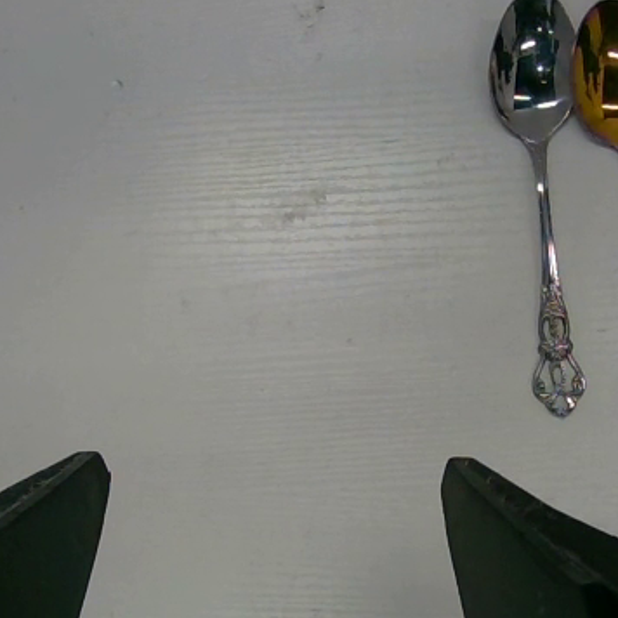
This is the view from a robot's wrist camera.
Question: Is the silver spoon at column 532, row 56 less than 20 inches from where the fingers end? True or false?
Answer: true

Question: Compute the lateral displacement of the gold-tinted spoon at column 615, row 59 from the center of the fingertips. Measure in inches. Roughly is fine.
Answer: right 5 inches

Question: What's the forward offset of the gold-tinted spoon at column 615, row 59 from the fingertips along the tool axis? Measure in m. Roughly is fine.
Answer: ~0.17 metres

